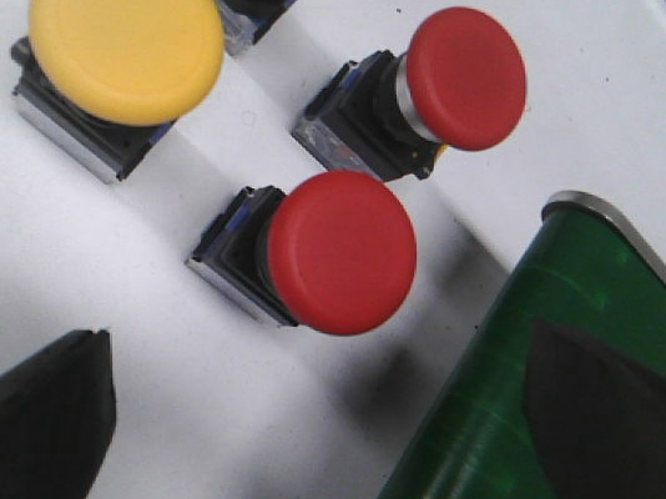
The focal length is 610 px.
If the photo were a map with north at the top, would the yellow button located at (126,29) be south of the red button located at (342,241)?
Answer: No
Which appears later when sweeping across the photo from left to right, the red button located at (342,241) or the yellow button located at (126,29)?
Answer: The red button
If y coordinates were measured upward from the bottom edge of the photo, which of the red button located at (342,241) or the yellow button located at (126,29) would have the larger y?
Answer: The yellow button
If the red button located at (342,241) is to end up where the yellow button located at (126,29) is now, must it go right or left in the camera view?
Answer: Left
